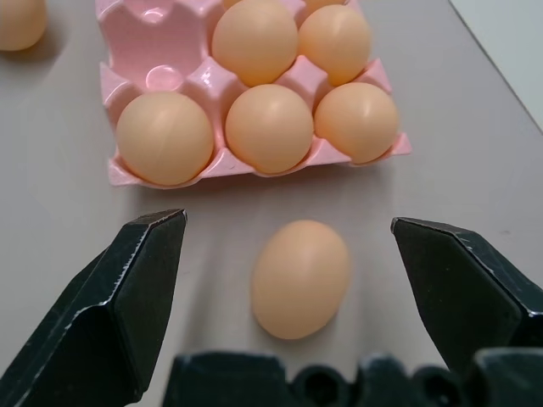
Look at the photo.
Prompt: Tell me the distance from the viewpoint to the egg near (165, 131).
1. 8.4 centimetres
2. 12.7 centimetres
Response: 2

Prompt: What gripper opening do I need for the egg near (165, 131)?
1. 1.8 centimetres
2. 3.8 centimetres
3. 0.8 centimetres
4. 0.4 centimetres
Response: 2

